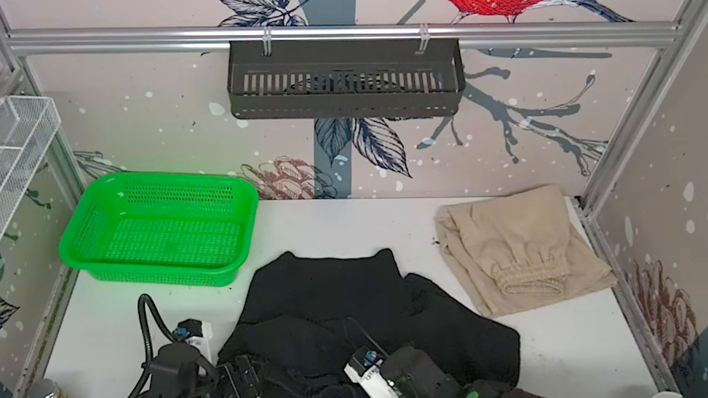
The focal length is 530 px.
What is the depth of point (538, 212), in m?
1.15
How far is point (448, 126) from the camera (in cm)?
113.0
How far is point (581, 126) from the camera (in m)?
1.11
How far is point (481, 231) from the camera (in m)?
1.15
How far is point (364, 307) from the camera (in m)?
1.04
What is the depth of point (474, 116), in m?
1.10
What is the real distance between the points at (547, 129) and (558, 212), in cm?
17.7
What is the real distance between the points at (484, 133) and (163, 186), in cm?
70.8
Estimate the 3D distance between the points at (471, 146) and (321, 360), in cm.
58.8
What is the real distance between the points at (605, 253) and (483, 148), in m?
0.37
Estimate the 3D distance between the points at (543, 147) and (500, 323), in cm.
42.5
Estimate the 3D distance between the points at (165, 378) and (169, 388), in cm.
1.4
